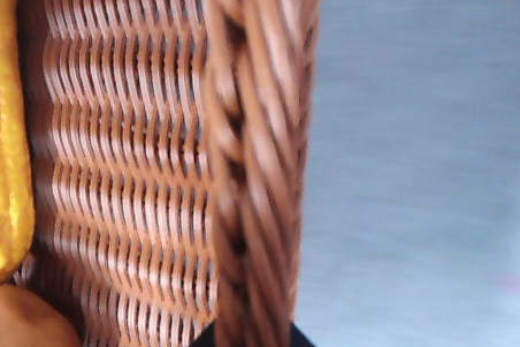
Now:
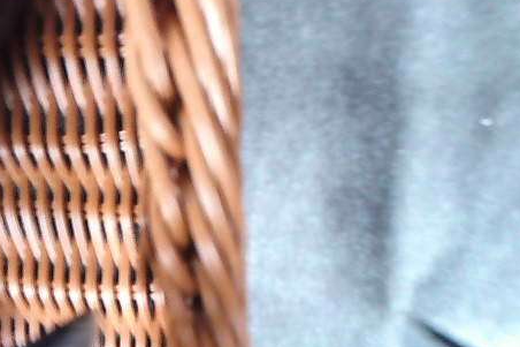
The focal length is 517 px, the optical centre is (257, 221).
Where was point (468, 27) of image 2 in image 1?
out of view
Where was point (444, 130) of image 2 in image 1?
out of view
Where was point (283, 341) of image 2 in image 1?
on the gripper
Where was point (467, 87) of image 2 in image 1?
out of view
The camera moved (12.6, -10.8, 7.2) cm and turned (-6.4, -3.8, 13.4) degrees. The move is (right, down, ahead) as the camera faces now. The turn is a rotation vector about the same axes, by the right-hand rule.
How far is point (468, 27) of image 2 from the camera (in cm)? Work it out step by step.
Match in image 1: out of view, so can't triangulate
Estimated depth ≈ 11.9 cm
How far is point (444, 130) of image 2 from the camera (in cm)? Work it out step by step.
Match in image 1: out of view, so can't triangulate
Estimated depth ≈ 12.9 cm
